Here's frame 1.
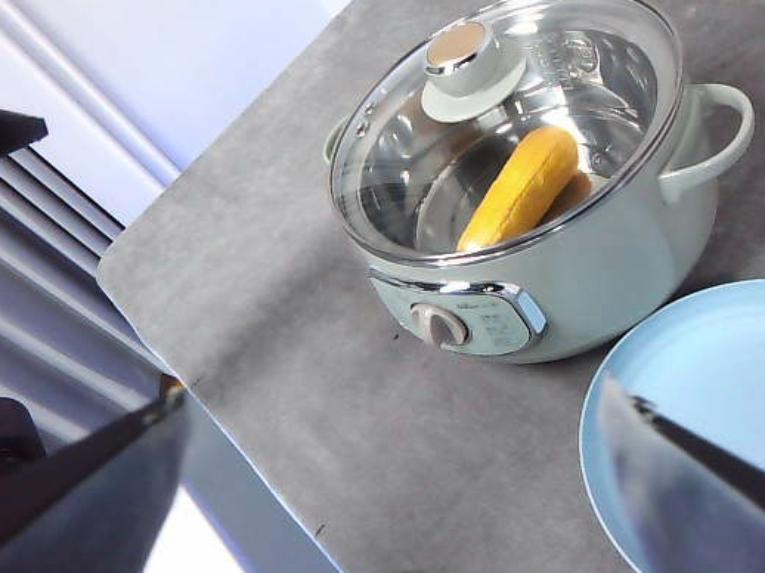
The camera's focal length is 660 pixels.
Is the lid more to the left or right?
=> right
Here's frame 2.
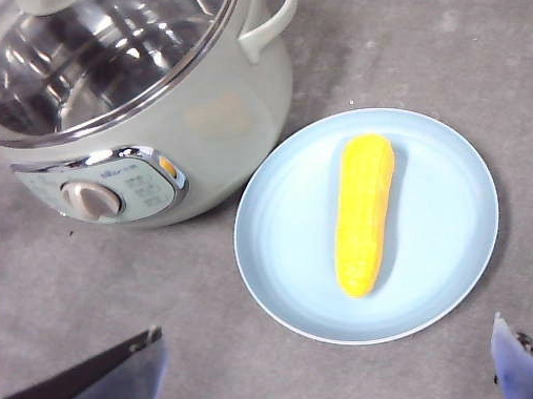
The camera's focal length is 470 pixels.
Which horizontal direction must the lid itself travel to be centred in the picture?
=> right
